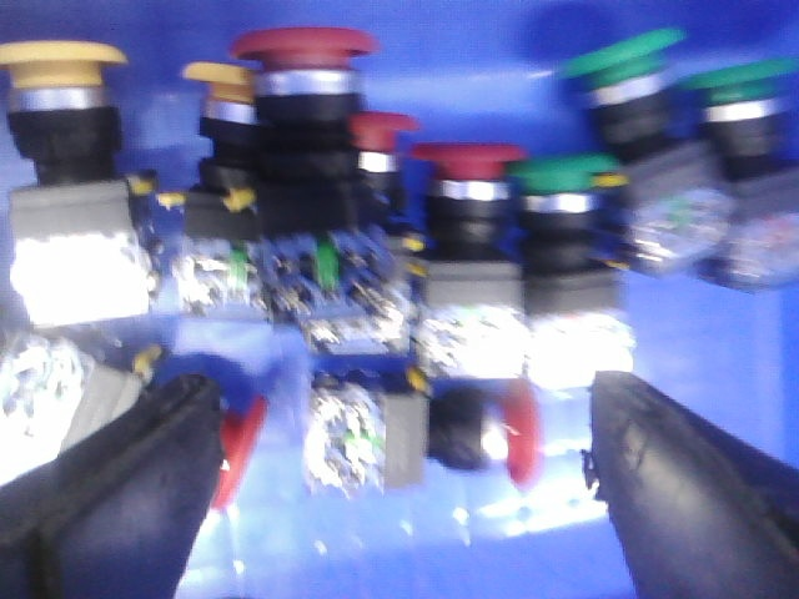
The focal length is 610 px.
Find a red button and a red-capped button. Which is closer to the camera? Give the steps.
Red button: pixel (376, 130), depth ≈ 17.4 cm
Red-capped button: pixel (287, 46), depth ≈ 15.3 cm
Compare the depths: 15.3 < 17.4
Closer: red-capped button
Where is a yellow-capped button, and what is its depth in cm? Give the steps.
Pixel: (51, 63)
Edge pixels: (63, 41), (63, 86)
Span in the image = 86 − 41 = 45 px
Actual span ≈ 1.1 cm
Distance = focal length × actual span / span in the image = 610 × 1.1 / 45 = 14.9 cm
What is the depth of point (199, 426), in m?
0.10
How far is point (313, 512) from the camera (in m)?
0.22
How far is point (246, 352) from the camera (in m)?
0.20
